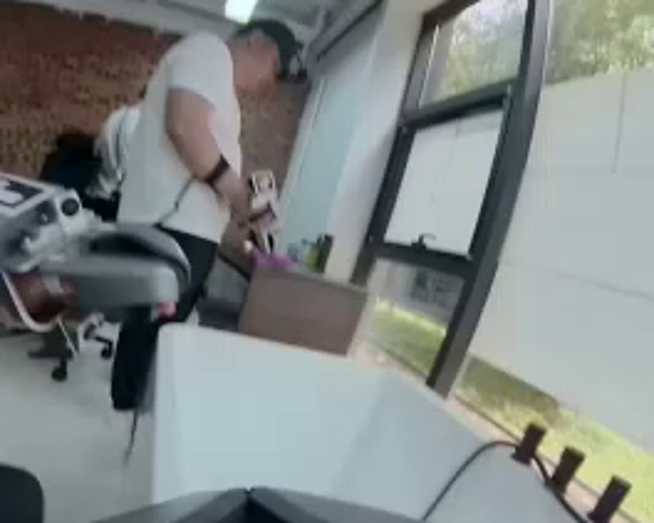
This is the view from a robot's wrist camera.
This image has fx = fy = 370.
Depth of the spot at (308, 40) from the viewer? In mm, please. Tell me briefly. In this image, the depth of the spot at (308, 40) is roughly 3406 mm.
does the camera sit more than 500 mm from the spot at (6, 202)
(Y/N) N.
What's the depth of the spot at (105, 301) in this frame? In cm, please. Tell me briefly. The z-distance from the camera to the spot at (105, 301) is 21.8 cm.
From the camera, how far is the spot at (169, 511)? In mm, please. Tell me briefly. Along the camera's viewing axis, the spot at (169, 511) is 74 mm out.
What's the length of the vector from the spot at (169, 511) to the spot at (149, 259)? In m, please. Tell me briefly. The estimated distance from the spot at (149, 259) to the spot at (169, 511) is 0.189 m.
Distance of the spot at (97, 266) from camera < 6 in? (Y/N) N.
